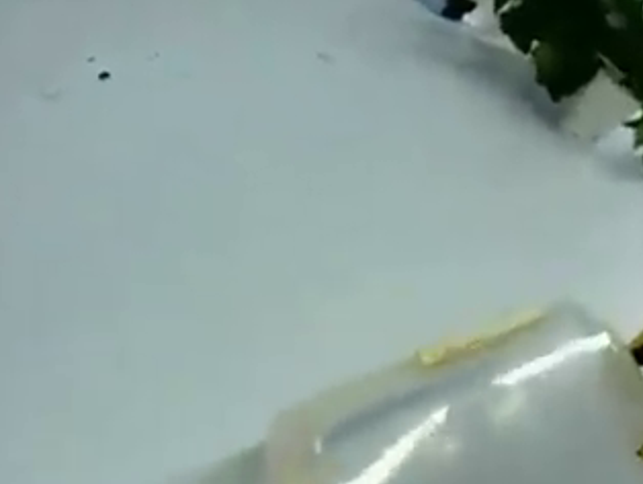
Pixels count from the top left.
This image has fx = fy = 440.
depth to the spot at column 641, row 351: 0.170 meters
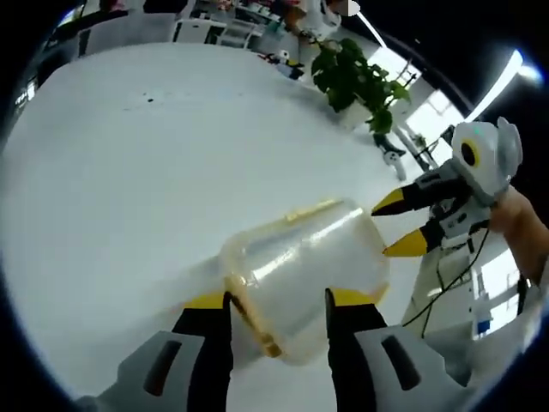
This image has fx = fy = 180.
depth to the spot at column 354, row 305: 0.079 meters
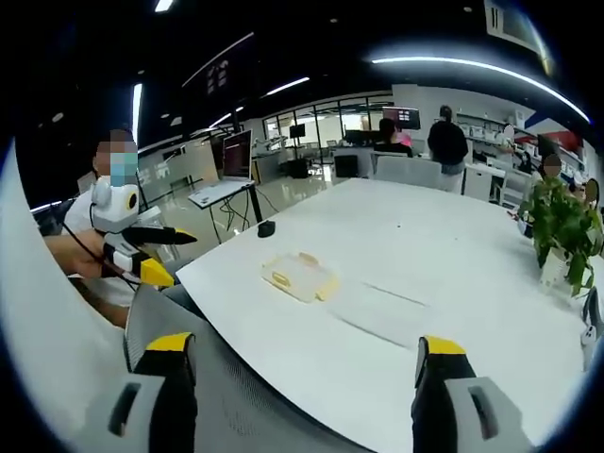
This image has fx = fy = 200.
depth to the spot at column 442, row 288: 0.353 meters
